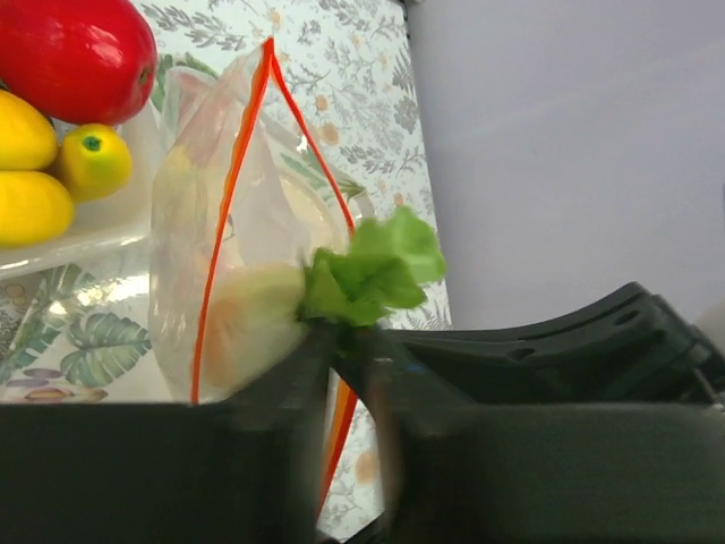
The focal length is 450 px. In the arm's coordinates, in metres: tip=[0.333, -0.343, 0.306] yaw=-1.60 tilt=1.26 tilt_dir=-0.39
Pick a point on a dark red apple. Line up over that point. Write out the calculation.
Dark red apple: at (76, 57)
Going straight down, the gripper lands at: (349, 329)
Gap right in the picture ≈ -0.065 m
Gap up in the picture ≈ 0.132 m
Picture right, in the arm's axes = (cos(yaw), sin(yaw)) = (cos(-1.60), sin(-1.60)) = (-0.029, -1.000)
Picture up, in the arm's axes = (-sin(yaw), cos(yaw)) = (1.000, -0.029)
Move = gap right × picture right + gap up × picture up = -0.065 × (-0.029, -1.000) + 0.132 × (1.000, -0.029) = (0.134, 0.061) m
New position = tip + move = (0.333, -0.343) + (0.134, 0.061) = (0.467, -0.282) m
Length of the move = √(0.134² + 0.061²) = 0.147 m
Lined up already (within 0.02 m)? 0.147 ≥ 0.02, so no
